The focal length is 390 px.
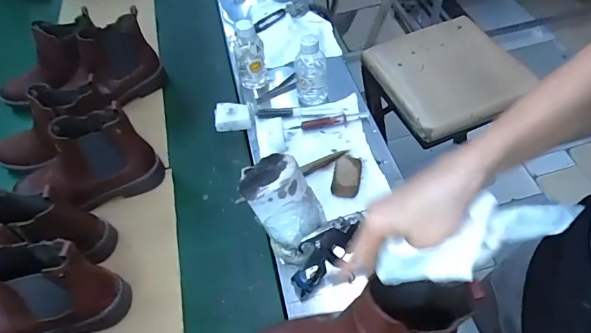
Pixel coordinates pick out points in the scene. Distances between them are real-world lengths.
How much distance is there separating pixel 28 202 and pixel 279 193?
353mm

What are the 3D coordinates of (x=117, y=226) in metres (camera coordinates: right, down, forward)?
(-0.293, 0.099, 0.660)

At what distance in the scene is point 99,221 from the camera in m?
0.63

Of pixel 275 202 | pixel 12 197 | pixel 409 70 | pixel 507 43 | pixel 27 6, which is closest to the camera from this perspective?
pixel 275 202

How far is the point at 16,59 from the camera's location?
46.62 inches

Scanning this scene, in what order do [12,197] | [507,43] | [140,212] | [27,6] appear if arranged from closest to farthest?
[12,197] → [140,212] → [27,6] → [507,43]

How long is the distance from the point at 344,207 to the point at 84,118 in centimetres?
42.9

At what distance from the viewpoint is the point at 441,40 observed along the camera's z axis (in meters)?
0.90

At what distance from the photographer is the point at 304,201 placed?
1.645 ft

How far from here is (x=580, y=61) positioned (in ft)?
1.12

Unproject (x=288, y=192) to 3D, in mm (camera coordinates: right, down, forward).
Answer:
(-8, 33, 487)

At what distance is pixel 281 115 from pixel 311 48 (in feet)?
0.46

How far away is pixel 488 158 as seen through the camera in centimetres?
31.8

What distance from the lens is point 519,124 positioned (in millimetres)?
328

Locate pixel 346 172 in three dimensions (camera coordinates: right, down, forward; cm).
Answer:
(8.1, 1.0, 62.0)

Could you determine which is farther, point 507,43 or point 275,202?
point 507,43

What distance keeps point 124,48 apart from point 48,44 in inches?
5.30

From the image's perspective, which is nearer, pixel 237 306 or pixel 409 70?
pixel 237 306

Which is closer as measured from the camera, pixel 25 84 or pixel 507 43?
pixel 25 84

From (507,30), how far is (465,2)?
10.58 inches

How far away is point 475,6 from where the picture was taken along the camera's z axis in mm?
2077

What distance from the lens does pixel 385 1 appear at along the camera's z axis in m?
1.52

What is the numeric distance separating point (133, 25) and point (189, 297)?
0.52 meters
